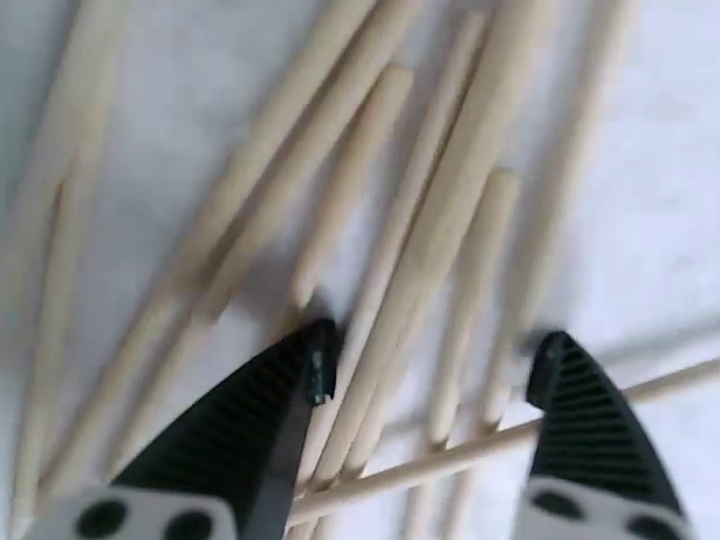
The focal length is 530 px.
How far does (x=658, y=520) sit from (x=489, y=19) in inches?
3.29

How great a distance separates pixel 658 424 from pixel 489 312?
0.189 ft

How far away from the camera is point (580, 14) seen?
91 mm

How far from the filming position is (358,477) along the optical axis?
150 millimetres

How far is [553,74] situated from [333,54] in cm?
4.0

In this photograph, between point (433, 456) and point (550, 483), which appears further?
point (433, 456)

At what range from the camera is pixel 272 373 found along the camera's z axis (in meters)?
0.109

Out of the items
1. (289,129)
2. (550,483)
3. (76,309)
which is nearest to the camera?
(550,483)

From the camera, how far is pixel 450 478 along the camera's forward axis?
0.496 ft

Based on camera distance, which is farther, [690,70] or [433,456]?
[433,456]

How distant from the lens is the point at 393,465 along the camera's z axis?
0.148m

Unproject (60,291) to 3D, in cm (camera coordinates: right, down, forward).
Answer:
(-6.8, 0.5, 12.1)

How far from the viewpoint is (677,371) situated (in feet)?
0.420

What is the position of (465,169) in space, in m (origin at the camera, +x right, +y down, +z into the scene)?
(0.021, -0.020, 0.105)

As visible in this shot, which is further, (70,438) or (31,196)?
(70,438)

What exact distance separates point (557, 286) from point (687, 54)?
51 millimetres

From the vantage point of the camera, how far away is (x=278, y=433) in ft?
0.313

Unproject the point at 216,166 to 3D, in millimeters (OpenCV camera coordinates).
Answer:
(-29, -21, 106)

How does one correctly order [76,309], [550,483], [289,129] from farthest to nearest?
[76,309] → [289,129] → [550,483]

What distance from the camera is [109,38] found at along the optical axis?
0.093 metres

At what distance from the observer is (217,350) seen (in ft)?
0.431

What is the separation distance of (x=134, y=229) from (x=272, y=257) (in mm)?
29
